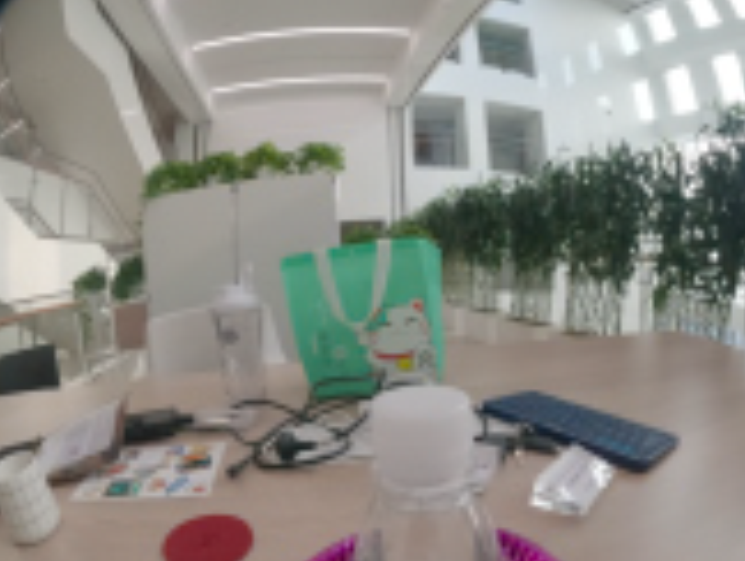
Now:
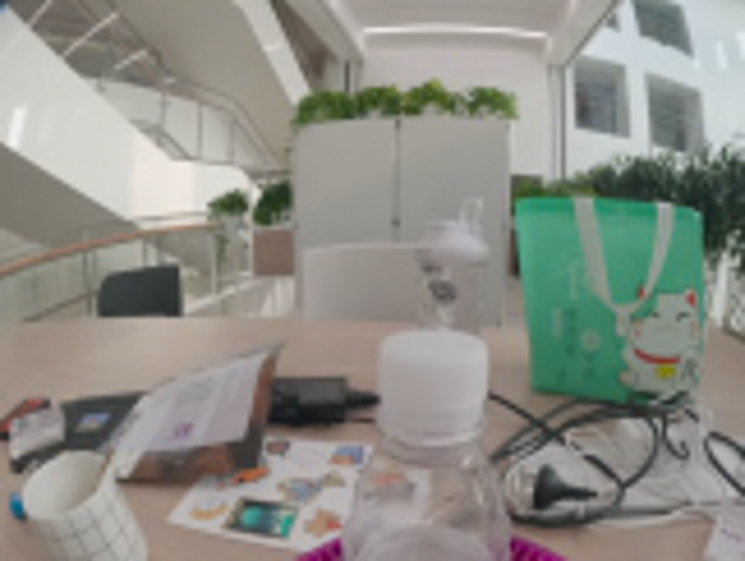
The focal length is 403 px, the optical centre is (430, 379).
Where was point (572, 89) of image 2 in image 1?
[411, 129]
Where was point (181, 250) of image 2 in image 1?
[51, 331]
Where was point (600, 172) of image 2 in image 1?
[433, 207]
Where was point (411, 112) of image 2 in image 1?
[247, 176]
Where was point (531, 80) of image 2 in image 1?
[371, 125]
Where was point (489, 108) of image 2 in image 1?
[317, 163]
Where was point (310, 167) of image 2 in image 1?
[157, 239]
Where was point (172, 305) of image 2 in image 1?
[52, 380]
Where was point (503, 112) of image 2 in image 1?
[330, 166]
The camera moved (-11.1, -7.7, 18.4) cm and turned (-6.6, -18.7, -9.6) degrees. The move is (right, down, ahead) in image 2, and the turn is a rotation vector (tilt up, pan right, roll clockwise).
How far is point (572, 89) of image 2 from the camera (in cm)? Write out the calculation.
Same point in image 1: (411, 129)
Lens distortion: too large to triangulate
Depth ≈ 467.3 cm
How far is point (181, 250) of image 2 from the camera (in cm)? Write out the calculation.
Same point in image 1: (51, 331)
Lens distortion: too large to triangulate
Depth ≈ 405.3 cm
